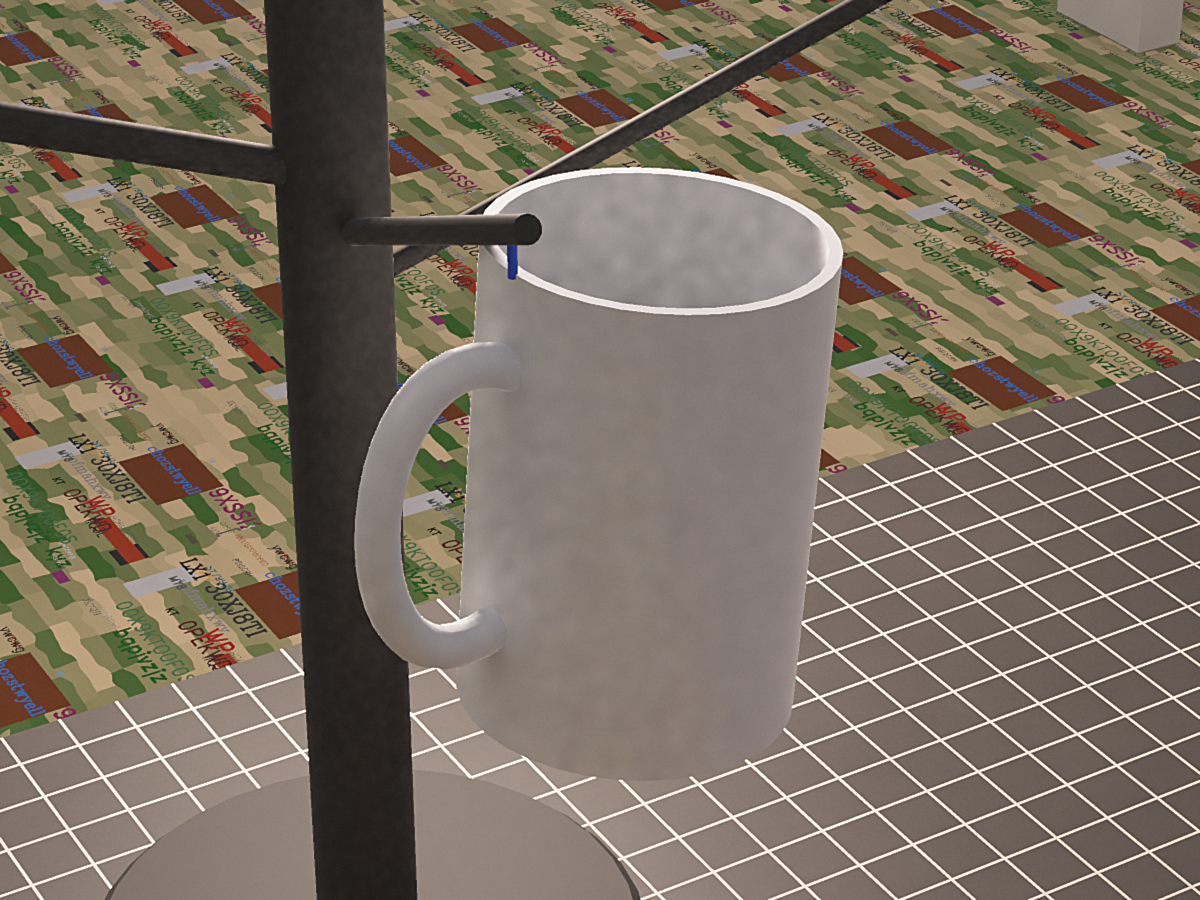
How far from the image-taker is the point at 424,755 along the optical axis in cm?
95.2

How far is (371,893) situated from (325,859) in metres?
0.016

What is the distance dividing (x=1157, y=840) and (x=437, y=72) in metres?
2.315

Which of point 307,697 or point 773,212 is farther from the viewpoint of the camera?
point 307,697

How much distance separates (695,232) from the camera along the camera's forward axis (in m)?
0.704

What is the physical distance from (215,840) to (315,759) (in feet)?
0.288

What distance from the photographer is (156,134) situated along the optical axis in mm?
713

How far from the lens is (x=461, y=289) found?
8.955ft

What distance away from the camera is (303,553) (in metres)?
0.786

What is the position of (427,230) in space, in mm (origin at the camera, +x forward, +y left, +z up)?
(677, 38, 49)

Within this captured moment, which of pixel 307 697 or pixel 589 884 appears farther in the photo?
pixel 589 884

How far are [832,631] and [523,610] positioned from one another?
352 millimetres

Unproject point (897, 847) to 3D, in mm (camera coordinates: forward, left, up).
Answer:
(912, -89, -118)

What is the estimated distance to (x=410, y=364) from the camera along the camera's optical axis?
260.9cm

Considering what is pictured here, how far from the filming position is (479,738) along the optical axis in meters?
0.960

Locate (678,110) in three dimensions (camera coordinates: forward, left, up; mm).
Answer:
(772, -20, 86)

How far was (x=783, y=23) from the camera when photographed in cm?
326.3

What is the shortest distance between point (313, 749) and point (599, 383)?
0.703ft

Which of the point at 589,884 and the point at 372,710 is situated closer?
the point at 372,710

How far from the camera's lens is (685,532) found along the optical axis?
0.656m

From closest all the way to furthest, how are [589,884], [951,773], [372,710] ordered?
1. [372,710]
2. [589,884]
3. [951,773]

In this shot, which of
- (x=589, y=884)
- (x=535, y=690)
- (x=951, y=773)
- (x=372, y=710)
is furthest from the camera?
(x=951, y=773)

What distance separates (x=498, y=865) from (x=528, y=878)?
1.1cm
